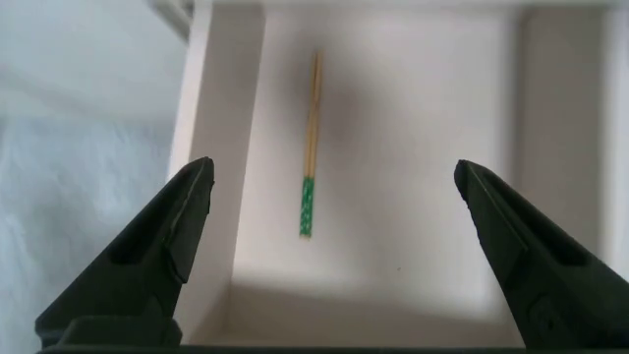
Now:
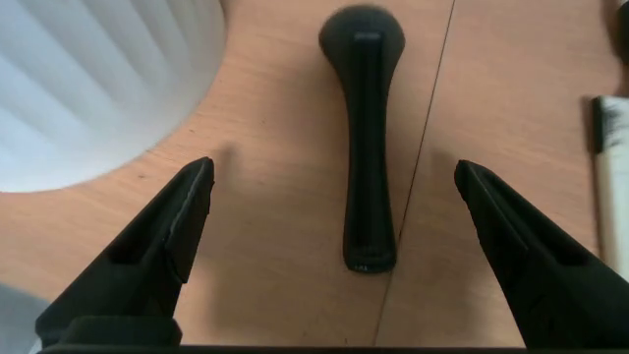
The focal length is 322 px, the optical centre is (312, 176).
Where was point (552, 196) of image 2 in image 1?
out of view
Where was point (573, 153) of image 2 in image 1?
out of view
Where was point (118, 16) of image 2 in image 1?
out of view
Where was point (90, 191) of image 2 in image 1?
out of view
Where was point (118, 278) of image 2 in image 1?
on the gripper
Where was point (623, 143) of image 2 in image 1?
out of view
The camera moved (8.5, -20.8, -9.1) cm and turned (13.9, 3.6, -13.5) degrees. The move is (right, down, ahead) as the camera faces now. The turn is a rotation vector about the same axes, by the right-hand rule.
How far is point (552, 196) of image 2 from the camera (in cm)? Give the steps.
In image 1: out of view, so can't triangulate
Estimated depth ≈ 17.0 cm
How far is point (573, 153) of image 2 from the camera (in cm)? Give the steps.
In image 1: out of view, so can't triangulate
Estimated depth ≈ 17.6 cm
